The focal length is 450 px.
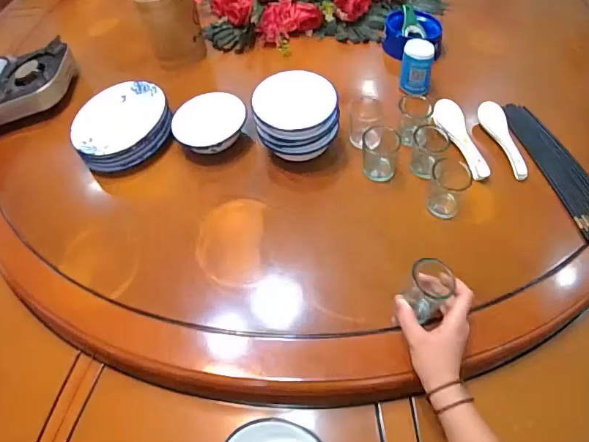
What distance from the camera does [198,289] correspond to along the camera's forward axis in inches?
21.65

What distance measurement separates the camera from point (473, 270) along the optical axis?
546 mm

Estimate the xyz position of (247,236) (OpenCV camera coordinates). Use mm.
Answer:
(-62, 20, 591)

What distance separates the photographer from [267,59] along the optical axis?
31.87 inches

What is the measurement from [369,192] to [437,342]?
0.249m

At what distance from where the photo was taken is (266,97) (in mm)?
587

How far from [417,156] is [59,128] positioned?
0.621 metres

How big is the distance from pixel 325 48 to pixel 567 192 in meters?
0.492

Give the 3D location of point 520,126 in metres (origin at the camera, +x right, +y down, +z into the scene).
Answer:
(0.360, -0.163, 0.652)

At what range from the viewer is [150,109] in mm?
671

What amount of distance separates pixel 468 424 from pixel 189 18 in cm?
74.2

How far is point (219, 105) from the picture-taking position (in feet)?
2.163

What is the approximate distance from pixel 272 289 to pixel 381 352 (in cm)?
15.4

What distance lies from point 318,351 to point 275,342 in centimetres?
5.0

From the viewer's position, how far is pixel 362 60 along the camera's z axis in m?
0.794

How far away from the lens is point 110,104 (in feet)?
2.242

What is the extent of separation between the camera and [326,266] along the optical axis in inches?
22.06

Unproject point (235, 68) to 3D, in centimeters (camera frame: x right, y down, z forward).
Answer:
(-11.1, -29.1, 81.7)
